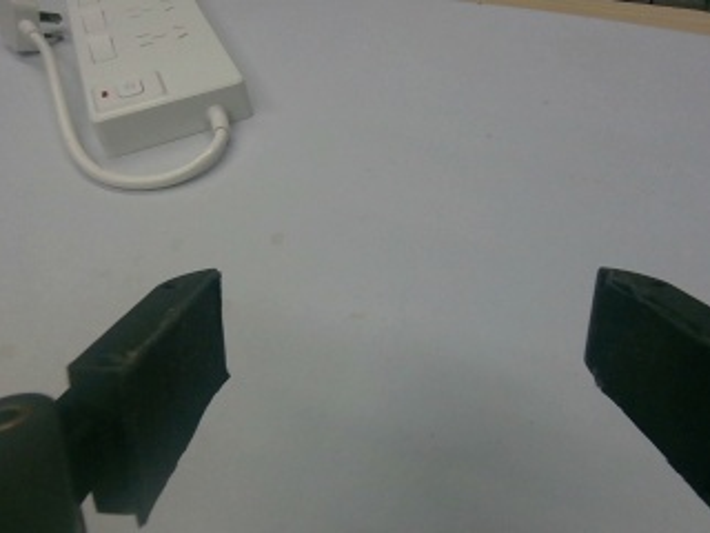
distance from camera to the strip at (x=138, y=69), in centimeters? Somewhere near 28.6 cm.
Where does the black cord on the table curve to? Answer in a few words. The cord is white, not black.
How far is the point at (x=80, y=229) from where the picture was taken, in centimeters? Roughly 23.9 cm from the viewpoint.
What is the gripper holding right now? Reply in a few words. Nothing; its jaws are empty.
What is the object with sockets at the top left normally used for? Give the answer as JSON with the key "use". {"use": "supplying electricity to several plugged-in devices"}
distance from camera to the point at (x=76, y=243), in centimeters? 23.3 cm or so.
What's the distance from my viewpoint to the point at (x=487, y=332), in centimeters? I'd estimate 19.5 cm.
